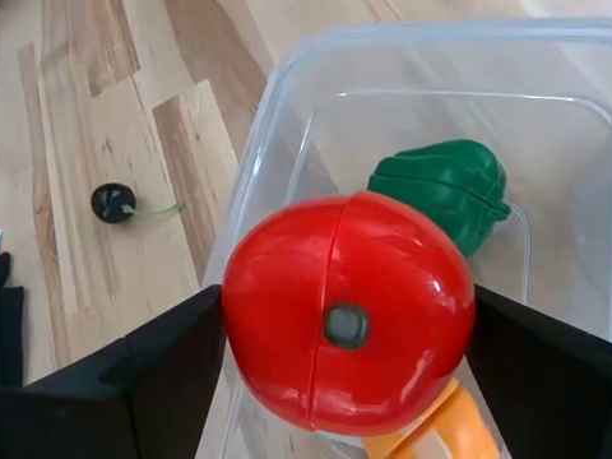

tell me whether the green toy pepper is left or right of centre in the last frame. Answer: right
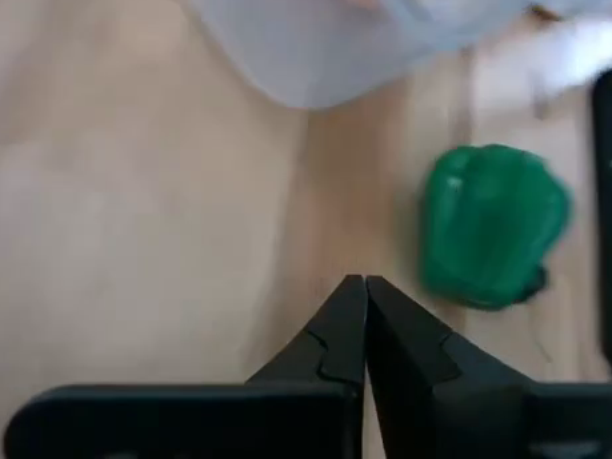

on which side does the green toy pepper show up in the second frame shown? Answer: right
